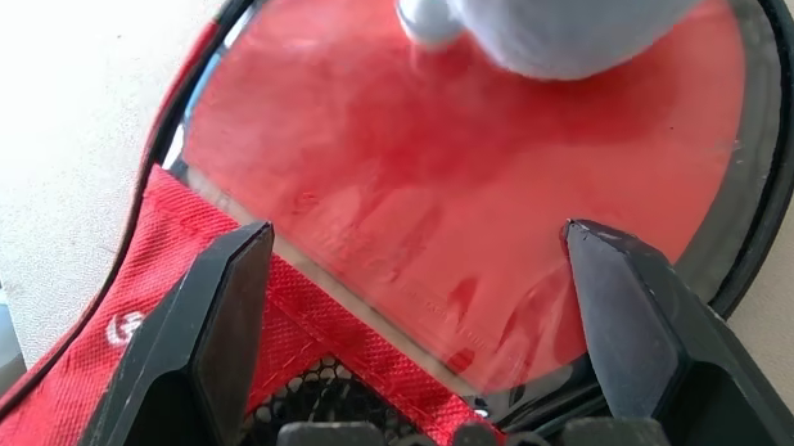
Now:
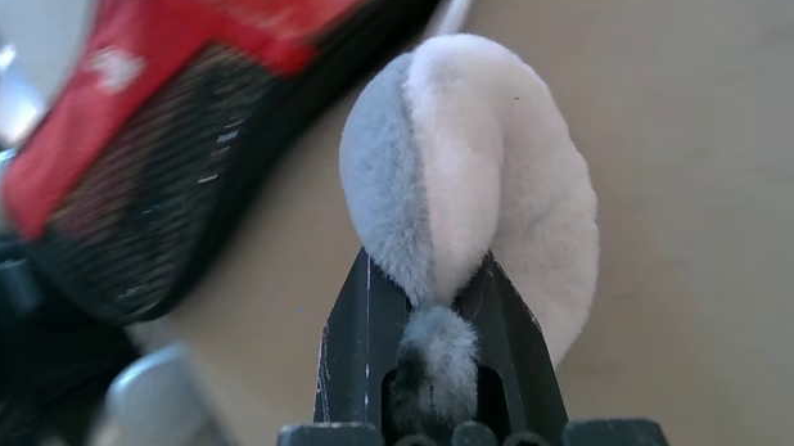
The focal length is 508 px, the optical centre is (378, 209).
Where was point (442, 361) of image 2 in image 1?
out of view
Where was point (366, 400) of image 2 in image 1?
on the gripper
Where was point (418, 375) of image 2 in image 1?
moved
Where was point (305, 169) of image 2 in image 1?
out of view
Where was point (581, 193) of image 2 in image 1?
out of view
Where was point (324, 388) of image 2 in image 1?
on the gripper
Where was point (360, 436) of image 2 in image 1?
on the gripper
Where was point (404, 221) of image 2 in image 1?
out of view
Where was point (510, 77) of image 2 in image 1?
out of view
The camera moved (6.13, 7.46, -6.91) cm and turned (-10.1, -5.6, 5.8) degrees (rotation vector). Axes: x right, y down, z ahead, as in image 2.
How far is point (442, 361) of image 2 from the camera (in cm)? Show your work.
In image 1: out of view, so can't triangulate
Estimated depth ~ 8.1 cm
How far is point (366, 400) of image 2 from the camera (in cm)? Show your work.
In image 1: it moves with the camera, so can't triangulate
Estimated depth ~ 7.5 cm
